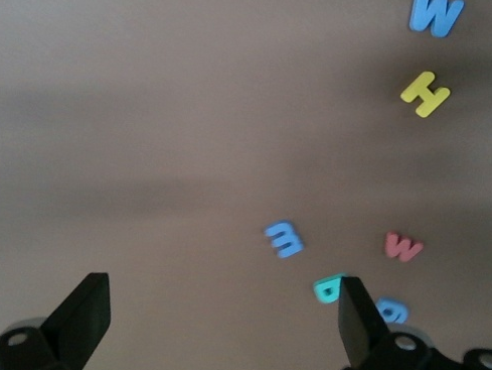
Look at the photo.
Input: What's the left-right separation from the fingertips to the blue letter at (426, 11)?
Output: 6.1 in right to line up with the blue letter at (426, 11).
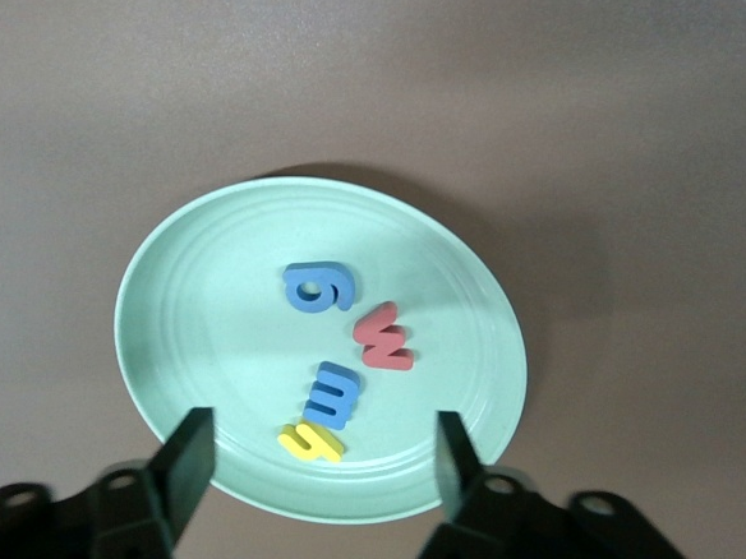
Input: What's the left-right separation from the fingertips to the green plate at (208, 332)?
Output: 2.7 in left to line up with the green plate at (208, 332).
